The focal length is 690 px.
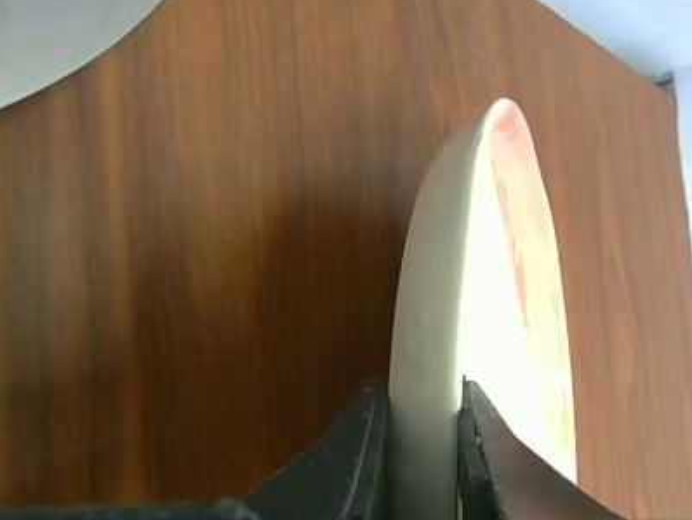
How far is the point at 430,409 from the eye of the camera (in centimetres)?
12.0

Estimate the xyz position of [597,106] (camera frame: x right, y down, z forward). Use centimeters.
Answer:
(15.2, -9.3, 40.6)

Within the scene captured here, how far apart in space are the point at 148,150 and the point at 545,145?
0.226m

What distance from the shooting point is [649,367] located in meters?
0.407

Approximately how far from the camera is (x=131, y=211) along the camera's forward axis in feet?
0.590

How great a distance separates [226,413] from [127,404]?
28 millimetres

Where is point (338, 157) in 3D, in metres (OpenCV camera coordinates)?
(-0.002, -0.034, 0.237)

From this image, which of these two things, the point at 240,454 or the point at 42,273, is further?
the point at 240,454

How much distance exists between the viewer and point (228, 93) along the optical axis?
0.684 feet

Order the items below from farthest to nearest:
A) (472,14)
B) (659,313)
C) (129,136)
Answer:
(659,313), (472,14), (129,136)

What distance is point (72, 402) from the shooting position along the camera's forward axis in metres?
0.161

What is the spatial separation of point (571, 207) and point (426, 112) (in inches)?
4.87

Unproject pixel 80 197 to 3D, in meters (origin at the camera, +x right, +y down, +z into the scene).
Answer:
(-0.062, -0.014, 0.171)

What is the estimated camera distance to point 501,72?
1.076ft

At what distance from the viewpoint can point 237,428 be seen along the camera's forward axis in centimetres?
19.0

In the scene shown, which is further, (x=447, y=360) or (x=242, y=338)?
(x=242, y=338)

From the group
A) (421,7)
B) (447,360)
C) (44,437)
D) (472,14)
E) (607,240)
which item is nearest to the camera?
(447,360)

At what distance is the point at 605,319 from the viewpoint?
1.217ft

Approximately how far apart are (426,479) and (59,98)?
12.5 centimetres

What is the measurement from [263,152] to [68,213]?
0.064 meters

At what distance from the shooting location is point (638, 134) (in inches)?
17.76

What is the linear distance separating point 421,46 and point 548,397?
0.153 metres

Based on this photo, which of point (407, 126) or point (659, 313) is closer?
point (407, 126)
